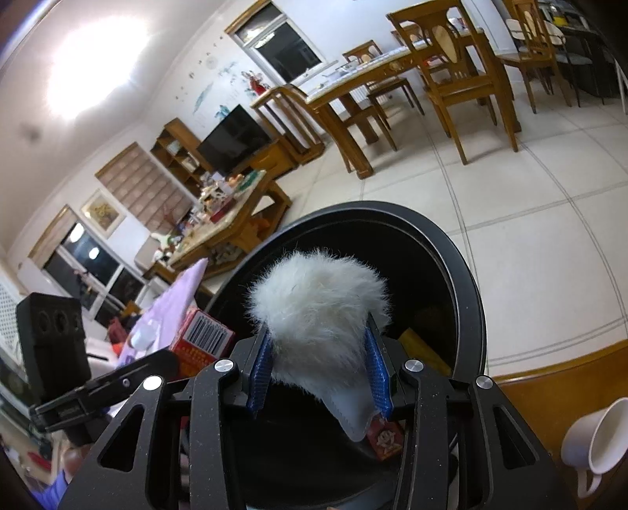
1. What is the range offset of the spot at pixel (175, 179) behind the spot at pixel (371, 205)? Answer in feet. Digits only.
12.2
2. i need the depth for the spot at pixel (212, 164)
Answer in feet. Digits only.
11.8
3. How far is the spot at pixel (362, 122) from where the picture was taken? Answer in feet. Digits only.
7.2
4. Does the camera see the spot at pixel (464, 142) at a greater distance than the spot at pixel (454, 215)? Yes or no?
Yes.
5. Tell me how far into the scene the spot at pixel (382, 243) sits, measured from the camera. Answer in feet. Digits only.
0.7
